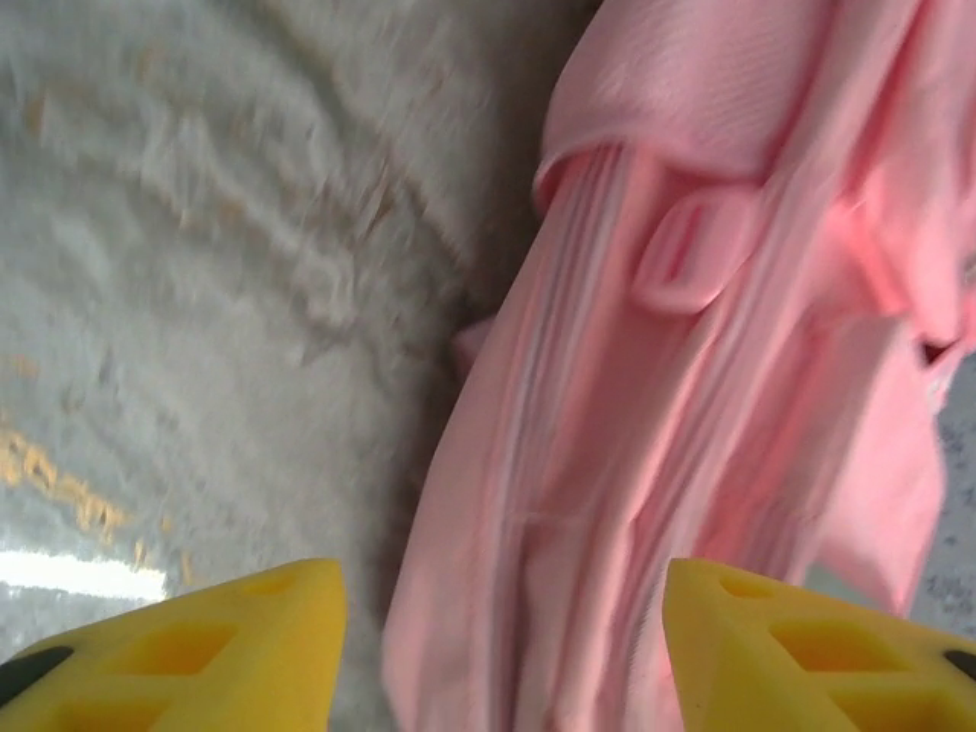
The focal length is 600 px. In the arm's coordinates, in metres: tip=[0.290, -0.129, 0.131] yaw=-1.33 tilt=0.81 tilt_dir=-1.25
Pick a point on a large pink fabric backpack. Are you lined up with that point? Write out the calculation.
Large pink fabric backpack: pixel (723, 346)
Where the gripper would land, going straight down: (205, 382)
Error right in the image ≈ 0.091 m
Error up in the image ≈ 0.014 m
Image right, in the arm's axes = (cos(yaw), sin(yaw)) = (cos(-1.33), sin(-1.33)) = (0.238, -0.971)
Image up, in the arm's axes = (-sin(yaw), cos(yaw)) = (0.971, 0.238)
Move = error right * image right + error up * image up = 0.091 * (0.238, -0.971) + 0.014 * (0.971, 0.238) = (0.035, -0.085) m
Target = tip + move = (0.290, -0.129) + (0.035, -0.085) = (0.325, -0.214) m
Distance to move = sqrt(0.035^2 + (-0.085)^2) = 0.092 m
Lined up (within 0.02 m)? 0.092 >= 0.02, so no
